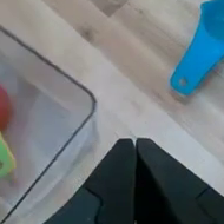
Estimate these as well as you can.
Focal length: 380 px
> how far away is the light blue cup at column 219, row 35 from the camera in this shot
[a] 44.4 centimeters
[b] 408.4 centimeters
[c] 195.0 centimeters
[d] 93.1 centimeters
[a] 44.4 centimeters
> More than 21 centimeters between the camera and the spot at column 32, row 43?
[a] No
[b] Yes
[b] Yes
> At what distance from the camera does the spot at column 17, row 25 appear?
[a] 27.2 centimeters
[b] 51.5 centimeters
[b] 51.5 centimeters
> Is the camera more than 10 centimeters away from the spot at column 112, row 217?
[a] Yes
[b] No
[b] No
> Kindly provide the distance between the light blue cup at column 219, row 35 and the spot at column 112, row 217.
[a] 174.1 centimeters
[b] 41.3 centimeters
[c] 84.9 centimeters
[b] 41.3 centimeters
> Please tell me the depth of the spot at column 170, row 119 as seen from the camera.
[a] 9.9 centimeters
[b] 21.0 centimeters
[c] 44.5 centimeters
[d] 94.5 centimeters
[c] 44.5 centimeters
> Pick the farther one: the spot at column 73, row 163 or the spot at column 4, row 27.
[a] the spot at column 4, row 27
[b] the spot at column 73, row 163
[a] the spot at column 4, row 27
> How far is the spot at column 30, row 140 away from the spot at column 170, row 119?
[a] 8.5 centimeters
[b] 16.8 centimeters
[b] 16.8 centimeters
